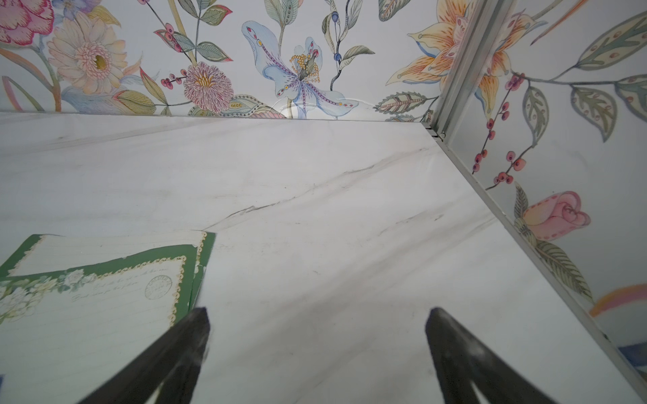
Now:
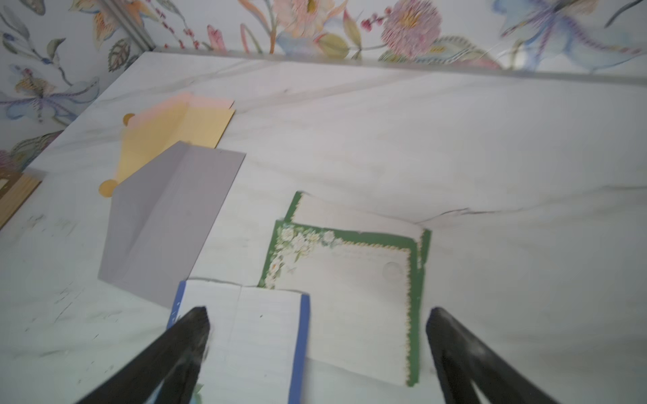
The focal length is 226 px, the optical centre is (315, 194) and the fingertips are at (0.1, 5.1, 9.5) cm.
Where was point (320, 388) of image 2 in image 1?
out of view
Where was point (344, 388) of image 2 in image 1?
out of view
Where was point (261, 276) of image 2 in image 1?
out of view
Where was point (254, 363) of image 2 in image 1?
out of view
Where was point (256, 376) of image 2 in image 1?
out of view
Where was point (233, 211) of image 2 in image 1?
out of view
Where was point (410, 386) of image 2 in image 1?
out of view
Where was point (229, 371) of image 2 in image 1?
out of view
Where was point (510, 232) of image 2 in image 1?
[286, 215]
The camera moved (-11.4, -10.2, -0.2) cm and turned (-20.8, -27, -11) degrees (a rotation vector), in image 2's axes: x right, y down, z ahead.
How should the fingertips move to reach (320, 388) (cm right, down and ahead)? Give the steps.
In image 1: out of view, so can't triangulate
Depth ~ 21.1 cm
Right of the camera ~ 0.4 cm
Down from the camera ~ 17.0 cm
From the fingertips = (right, down, depth) - fingertips = (0.4, 17.0, 21.1) - (0.1, 5.1, 9.5) = (0.3, 11.9, 11.6) cm
Is that point where the fingertips would close? no
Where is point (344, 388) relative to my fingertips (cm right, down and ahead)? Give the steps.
In image 1: out of view, so can't triangulate
Depth ~ 20.8 cm
Right of the camera ~ 2.6 cm
Down from the camera ~ 16.7 cm
From the fingertips = (right, down, depth) - fingertips = (2.6, 16.7, 20.8) - (0.1, 5.1, 9.5) = (2.5, 11.6, 11.3) cm
Is that point where the fingertips would close? no
